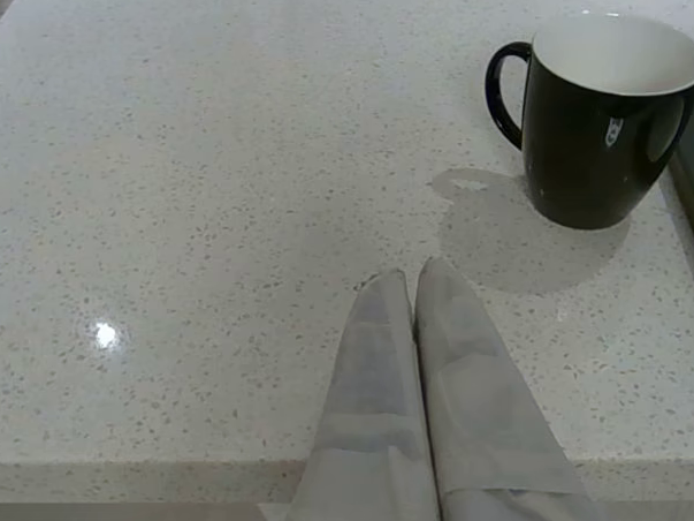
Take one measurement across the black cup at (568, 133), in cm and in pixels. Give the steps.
True span ~ 11.6 cm
Opposite edges: (534, 204), (625, 15)
Span in pixels = sqrt((625 - 534)**2 + (204 - 15)**2) = 210 px
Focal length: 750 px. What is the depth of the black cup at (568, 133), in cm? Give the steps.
Distance from the camera = focal length * true span / span in pixels = 750 * 11.6 / 210 = 41.4 cm
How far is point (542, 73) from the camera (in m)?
0.388
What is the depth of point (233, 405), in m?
0.368
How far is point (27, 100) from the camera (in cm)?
56.4
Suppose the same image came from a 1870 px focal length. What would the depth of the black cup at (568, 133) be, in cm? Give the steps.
Distance from the camera = focal length * true span / span in pixels = 1870 * 11.6 / 210 = 103.3 cm
